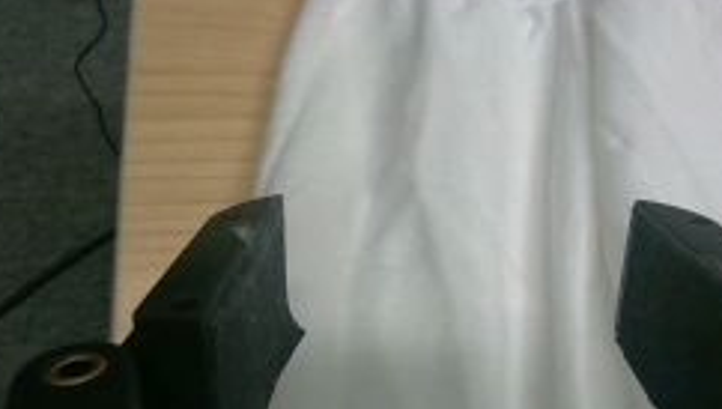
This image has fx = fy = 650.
What is the direct line distance between the white cloth at pixel (466, 138) and point (508, 129)? Reply in plain English.
A string stretched from the white cloth at pixel (466, 138) to point (508, 129) would measure 17 mm.
Give the range difference of point (73, 207) relative to point (258, 228). Reply in plain English.
How much farther point (73, 207) is than point (258, 228) from the camera: 770 mm.
How far from the camera would you say the white cloth at pixel (466, 138) is? Reply in plain English.
The white cloth at pixel (466, 138) appears at a camera distance of 215 mm.
Give the depth of point (696, 108) relative to the camera. Reply in plain English.
Measured from the camera, point (696, 108) is 250 mm away.
If you measured straight from point (696, 108) to point (502, 311) with a ruler, what would you get? Reply in plain English.
Between point (696, 108) and point (502, 311), the distance is 139 mm.
depth check: point (502, 311) vs point (508, 129), which is farther
Reply in plain English.
Looking at point (502, 311) and point (508, 129), the one further back is point (508, 129).
